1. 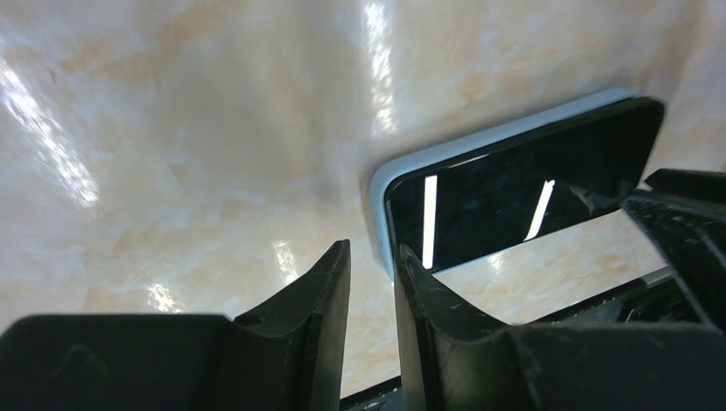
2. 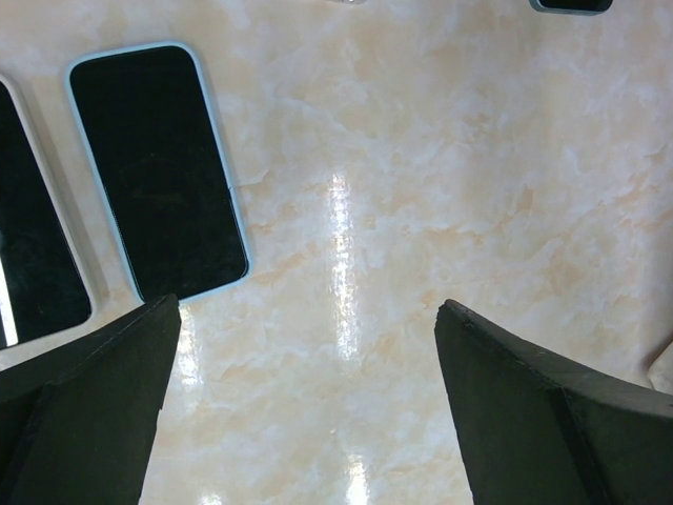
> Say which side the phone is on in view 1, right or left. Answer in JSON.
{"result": "right"}
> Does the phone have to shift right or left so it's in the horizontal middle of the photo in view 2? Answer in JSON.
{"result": "right"}
